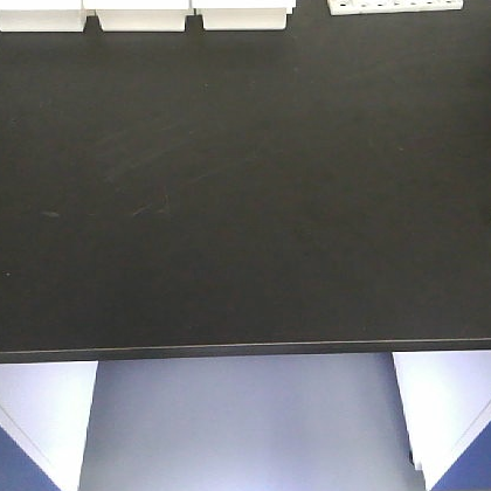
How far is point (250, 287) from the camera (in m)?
0.608
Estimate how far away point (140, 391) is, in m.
1.331
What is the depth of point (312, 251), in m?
0.639
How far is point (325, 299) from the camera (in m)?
0.596
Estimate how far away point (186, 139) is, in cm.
75.6
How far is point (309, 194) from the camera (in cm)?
69.1
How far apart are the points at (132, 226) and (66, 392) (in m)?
0.517
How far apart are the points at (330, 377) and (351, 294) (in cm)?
80.4
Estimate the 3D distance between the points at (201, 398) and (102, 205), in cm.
77.5
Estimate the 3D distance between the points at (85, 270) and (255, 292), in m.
0.186
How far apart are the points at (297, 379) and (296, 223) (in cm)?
78.4
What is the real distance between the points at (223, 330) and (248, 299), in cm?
4.2
